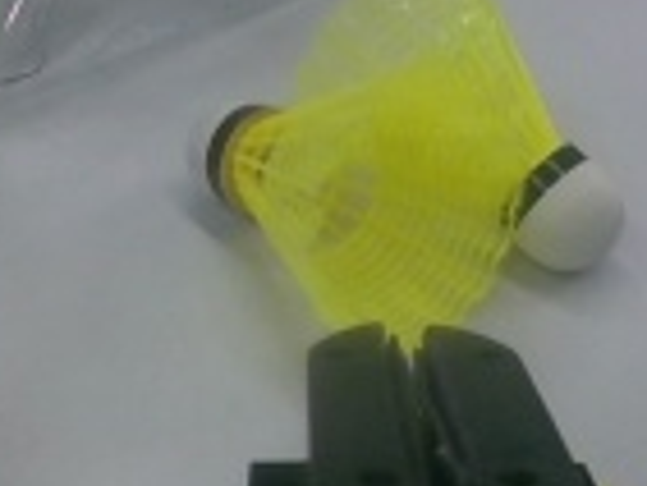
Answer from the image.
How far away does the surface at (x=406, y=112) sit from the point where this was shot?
~9.1 inches
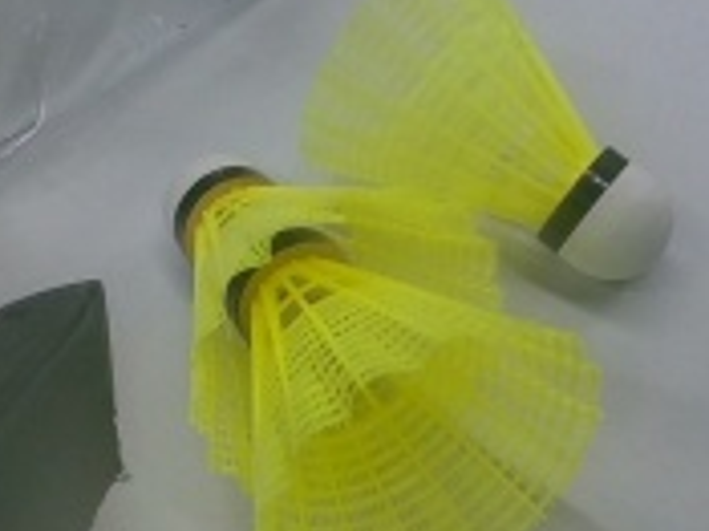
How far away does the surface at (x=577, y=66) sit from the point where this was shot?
~9.9 inches
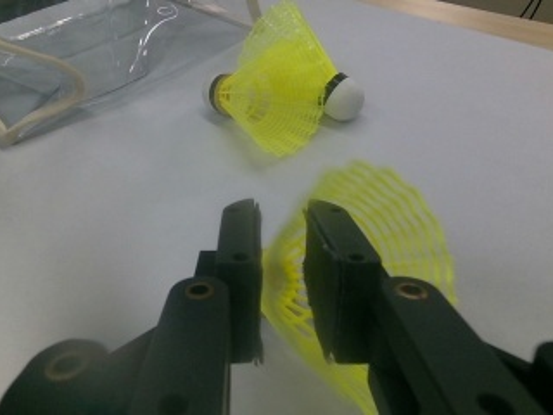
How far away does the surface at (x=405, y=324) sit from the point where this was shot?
~2.5 inches
